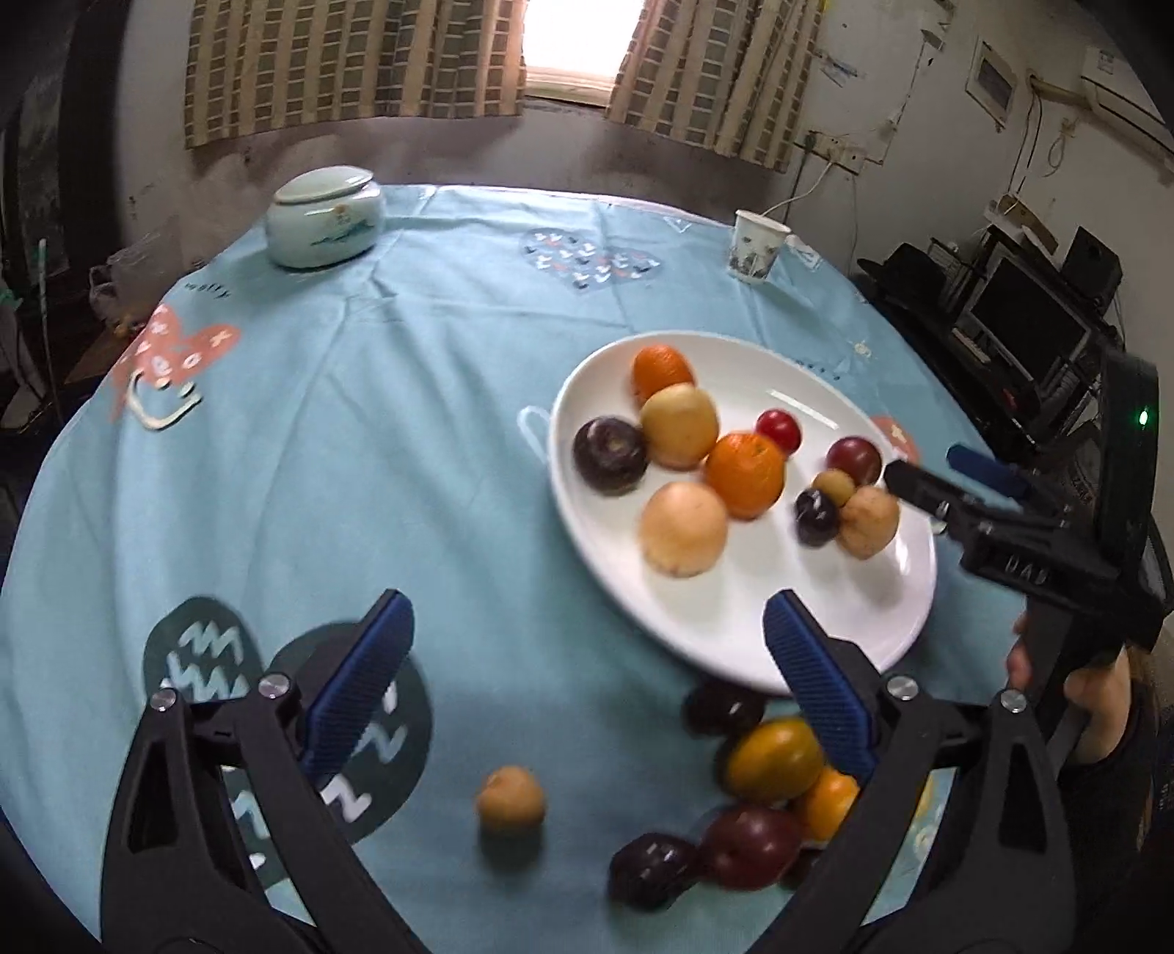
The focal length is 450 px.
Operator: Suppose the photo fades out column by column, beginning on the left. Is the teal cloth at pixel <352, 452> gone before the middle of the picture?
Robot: yes
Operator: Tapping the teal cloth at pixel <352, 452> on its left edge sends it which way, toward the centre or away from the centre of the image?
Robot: toward the centre
